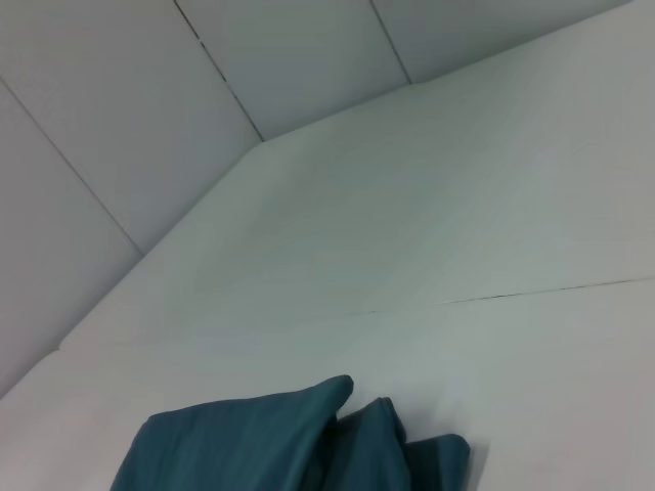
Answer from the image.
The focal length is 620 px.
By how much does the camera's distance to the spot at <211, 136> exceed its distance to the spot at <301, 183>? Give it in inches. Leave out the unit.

11.2

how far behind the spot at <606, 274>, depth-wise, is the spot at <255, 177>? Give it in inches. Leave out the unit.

26.6

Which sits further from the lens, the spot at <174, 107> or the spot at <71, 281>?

spot at <174, 107>

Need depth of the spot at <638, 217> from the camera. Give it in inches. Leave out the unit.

18.0

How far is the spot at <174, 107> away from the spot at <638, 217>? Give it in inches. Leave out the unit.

35.7

